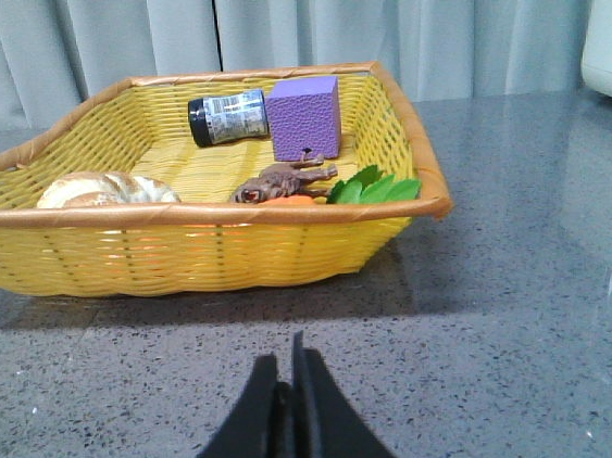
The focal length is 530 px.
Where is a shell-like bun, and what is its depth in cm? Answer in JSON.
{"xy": [109, 191], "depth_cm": 32.8}
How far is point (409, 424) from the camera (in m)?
0.21
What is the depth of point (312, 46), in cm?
72.2
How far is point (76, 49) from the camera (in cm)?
72.5
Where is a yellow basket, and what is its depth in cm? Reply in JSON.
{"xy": [185, 255], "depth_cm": 26.4}
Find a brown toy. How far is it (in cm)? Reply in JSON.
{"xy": [282, 179], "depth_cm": 37.1}
